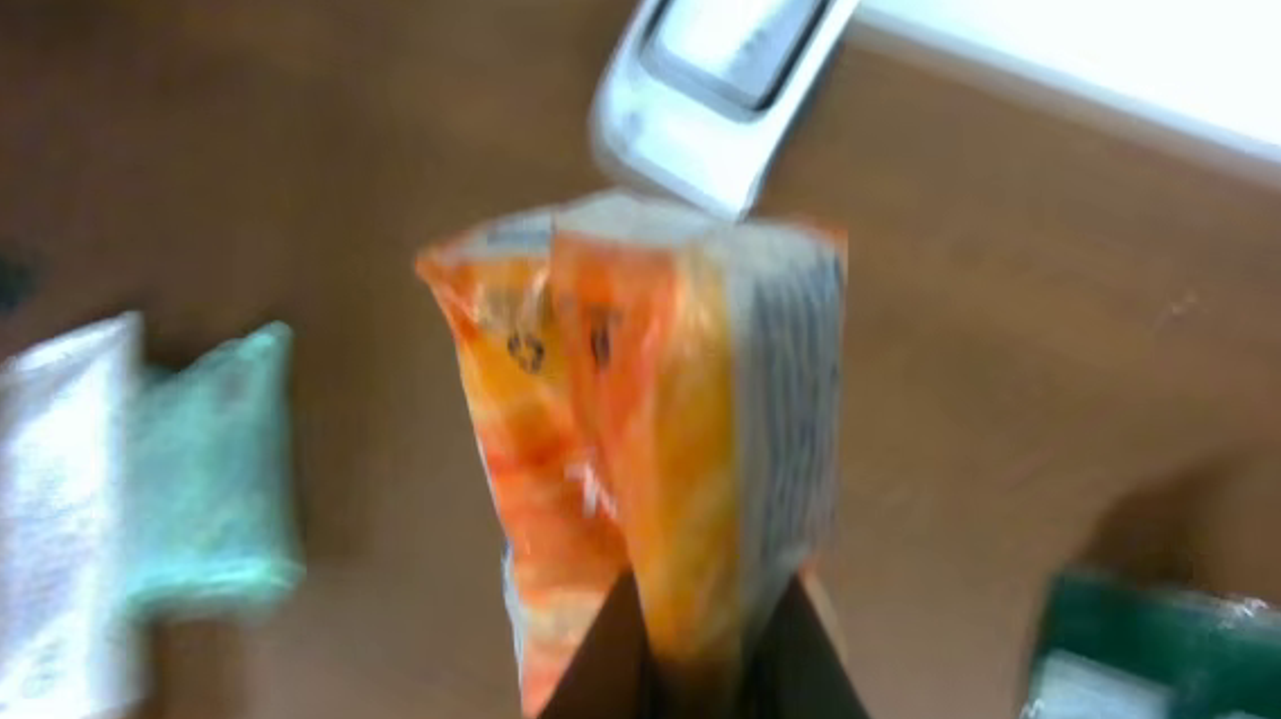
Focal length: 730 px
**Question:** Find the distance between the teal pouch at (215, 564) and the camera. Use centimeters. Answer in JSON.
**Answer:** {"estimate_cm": 32.3}

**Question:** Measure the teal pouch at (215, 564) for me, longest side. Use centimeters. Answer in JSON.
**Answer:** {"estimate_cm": 12.6}

